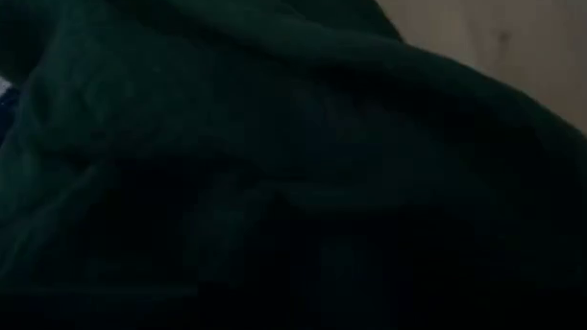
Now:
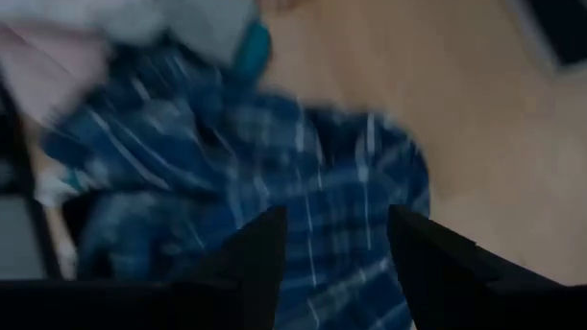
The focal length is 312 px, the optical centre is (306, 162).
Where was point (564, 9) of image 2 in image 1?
out of view
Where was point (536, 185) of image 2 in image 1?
out of view
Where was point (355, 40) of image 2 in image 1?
[454, 33]
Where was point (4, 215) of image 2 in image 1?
out of view
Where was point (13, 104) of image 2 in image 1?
out of view
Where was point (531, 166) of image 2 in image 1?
out of view
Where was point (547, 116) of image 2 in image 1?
out of view
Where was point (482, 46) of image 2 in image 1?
out of view
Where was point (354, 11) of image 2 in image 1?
out of view
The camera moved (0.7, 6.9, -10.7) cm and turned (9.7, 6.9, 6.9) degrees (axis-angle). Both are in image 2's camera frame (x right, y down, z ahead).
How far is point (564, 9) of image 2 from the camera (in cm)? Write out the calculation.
Match in image 1: out of view, so can't triangulate
Depth ≈ 27.2 cm
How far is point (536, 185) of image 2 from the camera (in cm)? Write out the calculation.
Match in image 1: out of view, so can't triangulate
Depth ≈ 27.6 cm
